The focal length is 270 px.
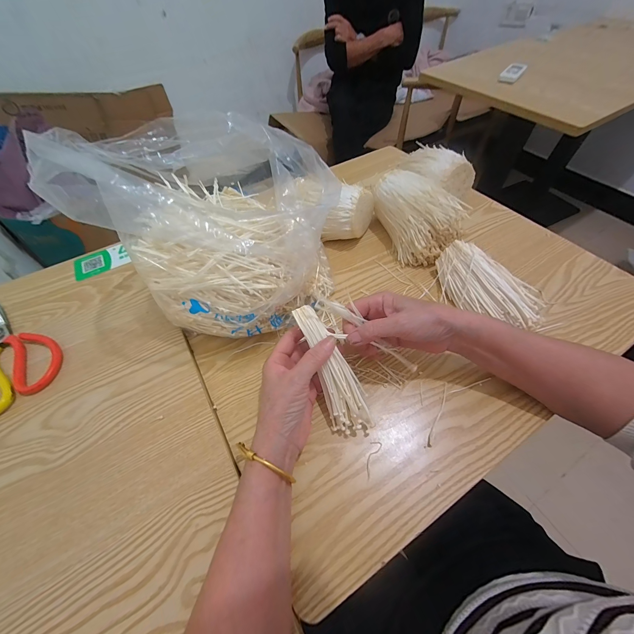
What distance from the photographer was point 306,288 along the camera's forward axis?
0.381 m

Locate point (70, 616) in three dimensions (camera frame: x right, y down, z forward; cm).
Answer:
(-19.7, 23.9, 21.9)

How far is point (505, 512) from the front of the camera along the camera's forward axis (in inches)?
16.69

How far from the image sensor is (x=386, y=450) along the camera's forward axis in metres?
0.289

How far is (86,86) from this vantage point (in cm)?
127.5

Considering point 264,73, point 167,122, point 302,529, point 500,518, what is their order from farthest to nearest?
point 264,73 → point 500,518 → point 167,122 → point 302,529

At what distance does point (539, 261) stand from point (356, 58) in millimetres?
1407

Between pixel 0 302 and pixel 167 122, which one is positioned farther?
pixel 0 302

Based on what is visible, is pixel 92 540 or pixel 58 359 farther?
pixel 58 359

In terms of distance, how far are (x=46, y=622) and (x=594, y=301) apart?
676 millimetres

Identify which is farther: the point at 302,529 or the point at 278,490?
the point at 302,529

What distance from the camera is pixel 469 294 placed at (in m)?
0.370

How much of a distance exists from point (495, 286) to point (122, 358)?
48.9 centimetres

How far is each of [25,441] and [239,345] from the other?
243 millimetres

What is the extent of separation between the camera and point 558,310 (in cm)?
38.0

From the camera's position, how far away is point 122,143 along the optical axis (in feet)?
1.034

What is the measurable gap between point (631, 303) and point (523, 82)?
0.990 metres

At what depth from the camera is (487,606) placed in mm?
284

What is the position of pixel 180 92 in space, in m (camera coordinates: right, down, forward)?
(-0.737, -1.216, 1.483)

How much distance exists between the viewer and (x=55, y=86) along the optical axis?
1.229 meters

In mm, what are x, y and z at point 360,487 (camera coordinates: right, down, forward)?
(43, 168, 269)

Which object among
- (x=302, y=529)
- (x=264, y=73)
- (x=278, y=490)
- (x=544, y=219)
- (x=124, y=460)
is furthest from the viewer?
(x=544, y=219)

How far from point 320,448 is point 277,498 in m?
0.076
